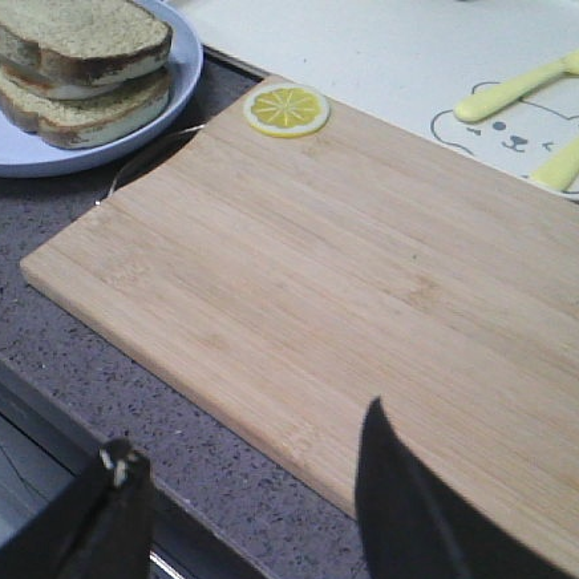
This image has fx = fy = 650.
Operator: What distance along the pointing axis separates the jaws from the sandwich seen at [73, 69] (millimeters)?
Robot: about 340 millimeters
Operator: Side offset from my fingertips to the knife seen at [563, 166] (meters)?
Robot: right by 0.205 meters
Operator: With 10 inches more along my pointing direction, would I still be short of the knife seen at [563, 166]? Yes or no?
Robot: yes
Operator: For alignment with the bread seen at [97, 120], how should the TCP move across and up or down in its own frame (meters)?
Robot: left by 0.097 meters, up by 0.032 meters
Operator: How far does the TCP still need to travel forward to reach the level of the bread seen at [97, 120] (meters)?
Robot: about 0.350 meters
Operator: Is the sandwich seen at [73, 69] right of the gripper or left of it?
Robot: left
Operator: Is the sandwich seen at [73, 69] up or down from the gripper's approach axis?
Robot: up
